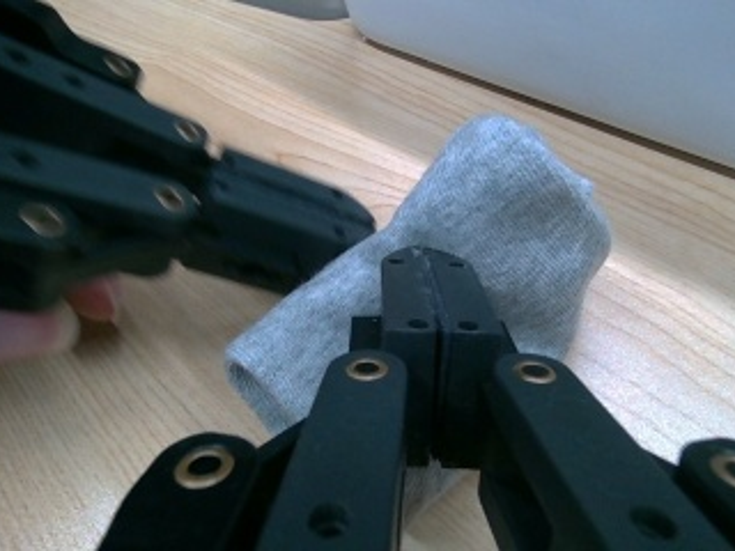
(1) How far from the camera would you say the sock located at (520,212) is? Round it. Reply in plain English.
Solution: Roughly 3in.
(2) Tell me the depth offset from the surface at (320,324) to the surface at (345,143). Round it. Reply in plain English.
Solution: It's 4in deeper.
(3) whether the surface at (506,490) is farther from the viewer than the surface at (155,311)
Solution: No
